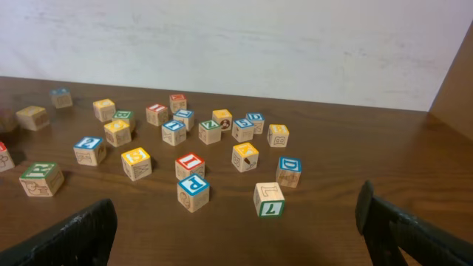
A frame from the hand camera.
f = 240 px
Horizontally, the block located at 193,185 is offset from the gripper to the left.
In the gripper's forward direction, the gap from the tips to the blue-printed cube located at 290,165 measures 0.22 m.
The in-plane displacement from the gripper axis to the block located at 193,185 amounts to 0.05 m left and 0.11 m down.
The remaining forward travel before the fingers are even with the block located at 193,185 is 0.17 m.
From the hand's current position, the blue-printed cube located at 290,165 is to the right.
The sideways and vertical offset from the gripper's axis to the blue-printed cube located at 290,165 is 0.08 m right and 0.12 m down.
